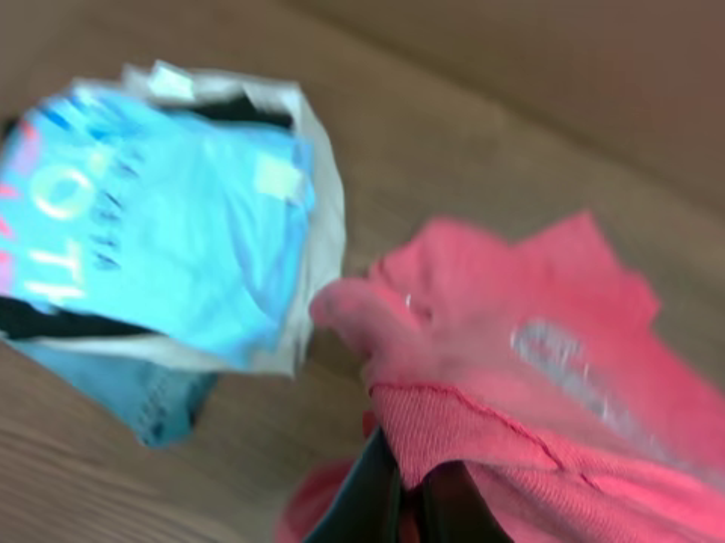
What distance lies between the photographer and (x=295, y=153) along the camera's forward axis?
0.403 m

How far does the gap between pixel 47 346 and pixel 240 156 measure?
0.793 feet

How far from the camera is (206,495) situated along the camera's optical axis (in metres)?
0.447

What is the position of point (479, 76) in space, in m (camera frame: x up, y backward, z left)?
(0.234, -0.575, -0.140)

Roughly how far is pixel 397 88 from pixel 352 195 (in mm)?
154

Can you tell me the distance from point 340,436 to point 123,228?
258 mm

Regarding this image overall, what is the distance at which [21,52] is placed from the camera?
0.564 meters

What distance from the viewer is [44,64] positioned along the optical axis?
1.894 ft

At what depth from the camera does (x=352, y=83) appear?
0.588 metres

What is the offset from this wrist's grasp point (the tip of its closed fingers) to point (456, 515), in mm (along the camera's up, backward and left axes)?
(4, 36, -3)

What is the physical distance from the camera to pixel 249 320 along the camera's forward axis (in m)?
0.377

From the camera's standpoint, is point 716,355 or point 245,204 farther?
point 716,355

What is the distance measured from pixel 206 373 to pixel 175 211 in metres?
0.163

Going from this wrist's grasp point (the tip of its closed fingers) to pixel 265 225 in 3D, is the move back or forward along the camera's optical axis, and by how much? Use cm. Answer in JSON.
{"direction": "forward", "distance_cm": 29.4}

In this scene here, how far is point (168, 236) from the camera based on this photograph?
1.200ft

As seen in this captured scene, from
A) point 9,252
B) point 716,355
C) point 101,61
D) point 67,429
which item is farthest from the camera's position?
point 101,61

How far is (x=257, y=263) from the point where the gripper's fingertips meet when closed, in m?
0.304

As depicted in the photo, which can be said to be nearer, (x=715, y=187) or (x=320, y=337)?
(x=320, y=337)

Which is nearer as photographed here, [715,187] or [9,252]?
[9,252]

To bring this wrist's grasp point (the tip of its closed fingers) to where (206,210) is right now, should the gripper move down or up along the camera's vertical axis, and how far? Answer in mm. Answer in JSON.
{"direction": "up", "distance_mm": 79}

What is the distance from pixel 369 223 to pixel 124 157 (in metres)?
0.240

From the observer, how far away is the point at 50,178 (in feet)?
1.206

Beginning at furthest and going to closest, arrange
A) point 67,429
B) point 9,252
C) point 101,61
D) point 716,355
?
point 101,61 > point 716,355 > point 67,429 > point 9,252

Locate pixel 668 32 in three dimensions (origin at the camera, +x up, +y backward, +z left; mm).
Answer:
(214, -408, -272)

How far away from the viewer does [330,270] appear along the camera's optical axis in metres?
0.475

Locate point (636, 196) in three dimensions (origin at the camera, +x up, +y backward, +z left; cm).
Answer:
(9.0, -55.6, -32.8)

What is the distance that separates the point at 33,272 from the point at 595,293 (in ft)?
1.648
